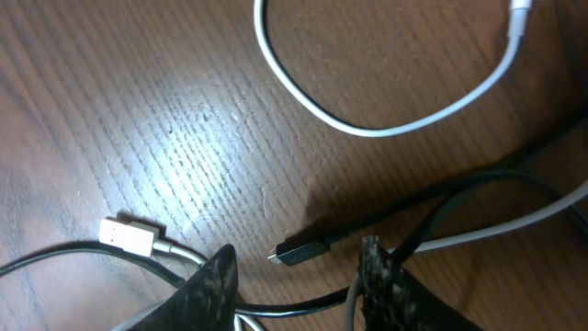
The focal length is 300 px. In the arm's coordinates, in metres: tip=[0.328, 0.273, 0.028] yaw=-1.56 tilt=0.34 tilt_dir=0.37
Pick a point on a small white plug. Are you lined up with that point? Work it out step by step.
Small white plug: at (131, 235)
Going straight down, the gripper lands at: (301, 236)
Offset right in the image ≈ -0.084 m
Offset up in the image ≈ -0.006 m
Image right, in the arm's axes = (cos(yaw), sin(yaw)) = (cos(-1.56), sin(-1.56)) = (0.011, -1.000)
Image up, in the arm's axes = (-sin(yaw), cos(yaw)) = (1.000, 0.011)
Move = offset right × image right + offset up × image up = -0.084 × (0.011, -1.000) + (-0.006) × (1.000, 0.011) = (-0.007, 0.084) m
New position = tip + move = (0.328, 0.273) + (-0.007, 0.084) = (0.321, 0.357) m
Distance to move = √((-0.007)² + 0.084²) = 0.084 m
Lined up (within 0.02 m)? 0.084 ≥ 0.02, so no
